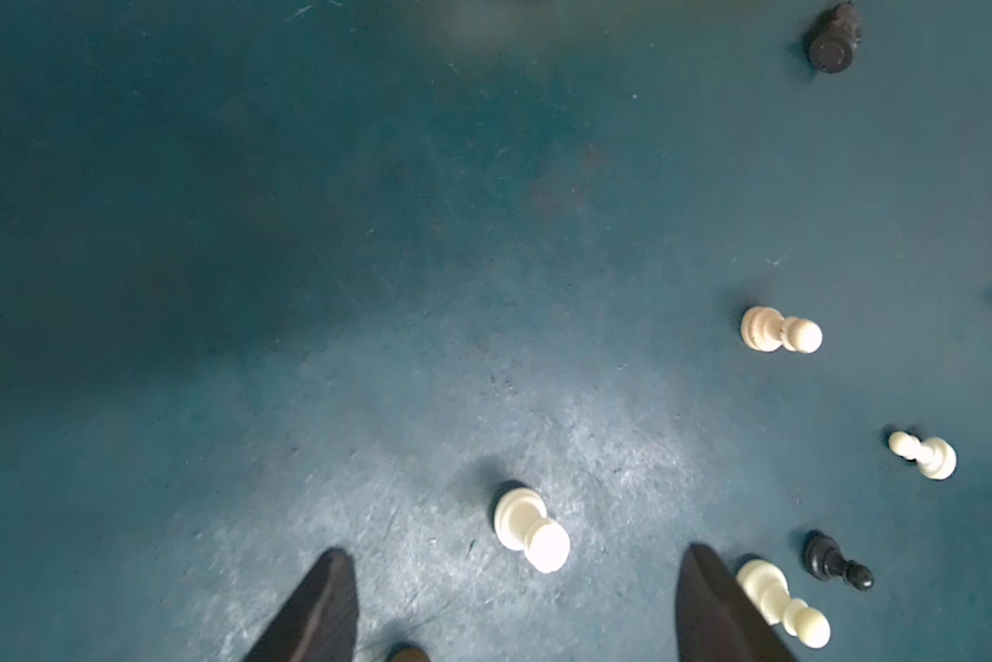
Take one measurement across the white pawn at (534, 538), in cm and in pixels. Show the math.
Physical size: about 2.7 cm
Edge pixels: (502, 495), (557, 569)
Size in the image = sqrt((557 - 502)^2 + (569 - 495)^2) = 92 px
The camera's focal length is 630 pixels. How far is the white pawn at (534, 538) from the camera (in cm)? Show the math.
Distance from the camera = focal length * physical size / size in the image = 630 * 2.7 / 92 = 18.5 cm
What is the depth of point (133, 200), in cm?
16.7
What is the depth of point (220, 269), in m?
0.173
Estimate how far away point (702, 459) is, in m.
0.227
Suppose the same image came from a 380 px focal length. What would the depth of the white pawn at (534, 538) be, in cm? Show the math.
Distance from the camera = focal length * physical size / size in the image = 380 * 2.7 / 92 = 11.2 cm
